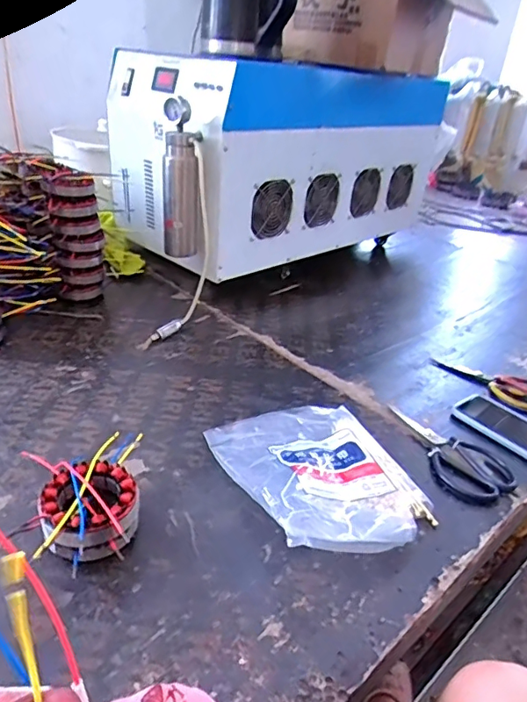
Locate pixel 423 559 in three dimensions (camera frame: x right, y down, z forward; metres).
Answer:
(0.162, 0.210, 0.515)

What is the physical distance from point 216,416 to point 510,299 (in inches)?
32.76

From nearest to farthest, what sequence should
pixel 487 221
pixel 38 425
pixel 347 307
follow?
1. pixel 38 425
2. pixel 347 307
3. pixel 487 221

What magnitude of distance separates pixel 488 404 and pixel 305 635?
19.08 inches

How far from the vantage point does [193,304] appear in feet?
3.087

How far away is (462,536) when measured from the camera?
0.548 meters

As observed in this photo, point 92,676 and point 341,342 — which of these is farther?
point 341,342

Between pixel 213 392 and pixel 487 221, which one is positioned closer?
pixel 213 392

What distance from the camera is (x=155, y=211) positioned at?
1.065 m

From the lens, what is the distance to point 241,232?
0.986 meters

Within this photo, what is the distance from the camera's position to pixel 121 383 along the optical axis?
74.3 centimetres

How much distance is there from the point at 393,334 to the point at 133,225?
1.977 ft

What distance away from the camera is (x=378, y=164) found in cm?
120.0

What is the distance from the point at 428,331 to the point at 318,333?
24.3 centimetres

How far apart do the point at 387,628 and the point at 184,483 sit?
25.8cm

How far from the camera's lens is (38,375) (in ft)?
2.447

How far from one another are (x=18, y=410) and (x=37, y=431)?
0.180 feet

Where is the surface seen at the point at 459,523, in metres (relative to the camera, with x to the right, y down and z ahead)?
(0.217, 0.191, 0.565)

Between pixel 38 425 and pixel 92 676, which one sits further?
pixel 38 425

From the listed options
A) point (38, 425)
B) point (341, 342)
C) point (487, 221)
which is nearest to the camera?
point (38, 425)

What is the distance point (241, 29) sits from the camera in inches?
35.10

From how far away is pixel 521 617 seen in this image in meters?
1.068

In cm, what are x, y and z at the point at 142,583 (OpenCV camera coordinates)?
(-11.0, 21.3, 46.6)
